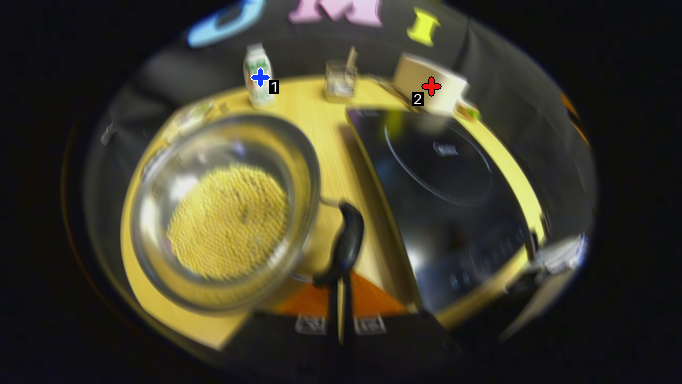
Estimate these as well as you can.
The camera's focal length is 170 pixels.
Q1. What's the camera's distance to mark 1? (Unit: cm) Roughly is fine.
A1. about 27 centimeters

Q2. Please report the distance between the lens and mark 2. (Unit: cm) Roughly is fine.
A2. about 30 centimeters

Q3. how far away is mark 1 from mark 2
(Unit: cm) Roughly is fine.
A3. about 42 centimeters

